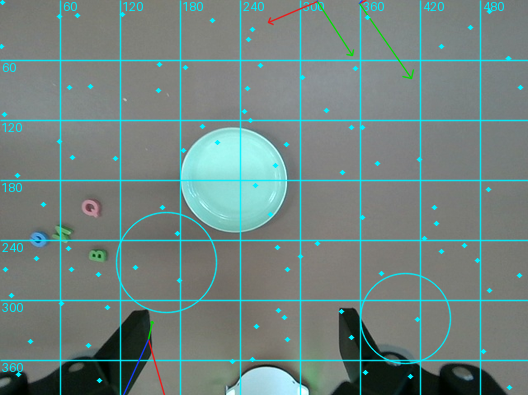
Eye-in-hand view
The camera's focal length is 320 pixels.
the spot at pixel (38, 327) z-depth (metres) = 0.71
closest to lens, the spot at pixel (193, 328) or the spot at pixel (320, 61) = spot at pixel (320, 61)
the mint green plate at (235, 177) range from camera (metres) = 0.61
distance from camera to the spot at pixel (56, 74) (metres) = 0.58
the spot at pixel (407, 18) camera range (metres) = 0.54
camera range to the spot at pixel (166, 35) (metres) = 0.56
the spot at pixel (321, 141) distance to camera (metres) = 0.60
